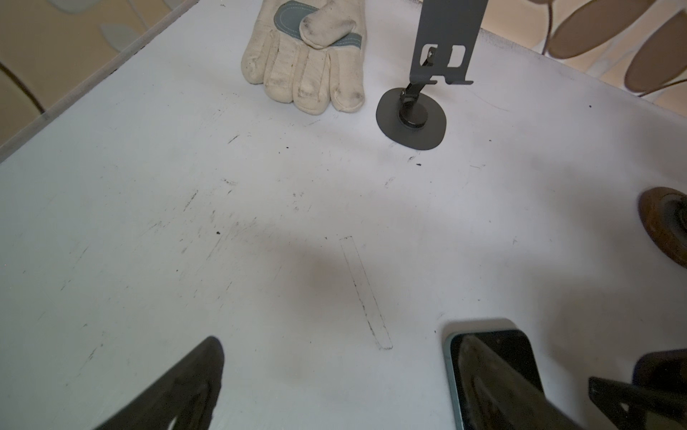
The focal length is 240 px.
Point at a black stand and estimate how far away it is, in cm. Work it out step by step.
Pixel: (442, 44)
Edge pixels: (412, 58), (470, 84)
Size in pixels = sqrt((470 - 412)**2 + (84 - 58)**2) = 64 px
Physical size ~ 6.0 cm
Depth = focal length * physical size / size in pixels = 240 * 6.0 / 64 = 22.5 cm
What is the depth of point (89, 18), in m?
0.267
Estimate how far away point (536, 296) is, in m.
0.216
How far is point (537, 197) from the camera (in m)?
0.259
